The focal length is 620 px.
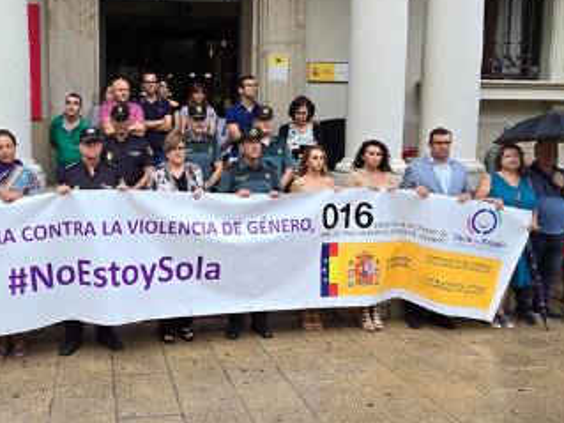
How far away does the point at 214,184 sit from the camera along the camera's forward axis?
5.67 meters

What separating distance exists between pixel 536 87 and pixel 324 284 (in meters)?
6.41

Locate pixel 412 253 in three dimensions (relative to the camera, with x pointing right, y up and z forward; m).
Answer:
(1.06, -0.35, 5.69)

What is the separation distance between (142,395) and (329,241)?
2.13 meters

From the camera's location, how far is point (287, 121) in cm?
910

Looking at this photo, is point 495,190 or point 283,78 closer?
point 495,190

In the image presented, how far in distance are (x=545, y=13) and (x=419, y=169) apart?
244 inches

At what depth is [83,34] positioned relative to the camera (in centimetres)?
801

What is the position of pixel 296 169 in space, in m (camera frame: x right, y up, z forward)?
(0.08, 0.41, 5.92)

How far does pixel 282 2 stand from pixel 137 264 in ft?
18.3

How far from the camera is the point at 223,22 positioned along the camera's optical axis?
35.0 ft

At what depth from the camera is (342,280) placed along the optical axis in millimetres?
5468

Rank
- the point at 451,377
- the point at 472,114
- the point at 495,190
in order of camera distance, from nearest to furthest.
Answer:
the point at 451,377 → the point at 495,190 → the point at 472,114

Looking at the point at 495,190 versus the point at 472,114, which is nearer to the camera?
the point at 495,190

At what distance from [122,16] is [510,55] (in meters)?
6.43

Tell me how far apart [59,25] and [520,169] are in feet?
19.0

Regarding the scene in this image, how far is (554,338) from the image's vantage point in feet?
18.7

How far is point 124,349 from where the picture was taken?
474cm

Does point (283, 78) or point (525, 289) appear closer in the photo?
point (525, 289)

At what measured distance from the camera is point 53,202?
4402 mm

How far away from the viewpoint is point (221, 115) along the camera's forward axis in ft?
28.8

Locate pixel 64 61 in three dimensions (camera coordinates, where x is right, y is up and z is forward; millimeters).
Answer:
(-2973, 2048, 7930)

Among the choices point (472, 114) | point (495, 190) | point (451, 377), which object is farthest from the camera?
point (472, 114)
